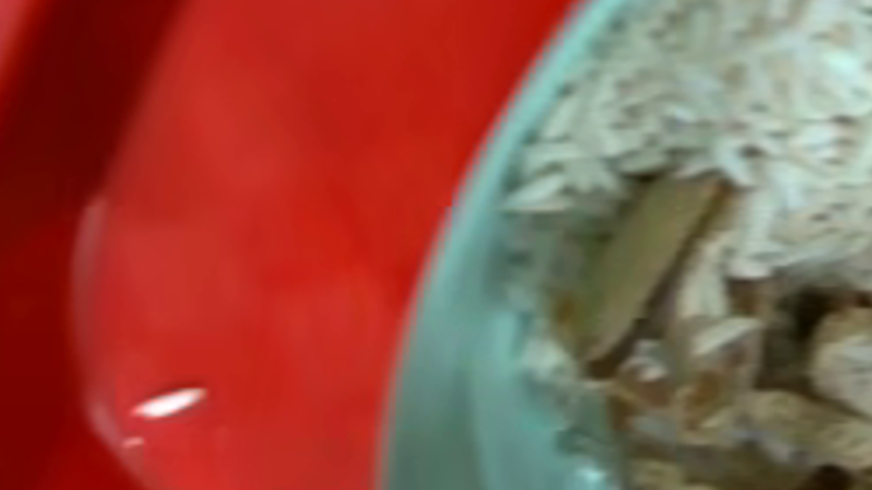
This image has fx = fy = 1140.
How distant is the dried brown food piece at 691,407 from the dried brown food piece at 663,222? 2.2 cm
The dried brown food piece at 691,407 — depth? 11.7 cm
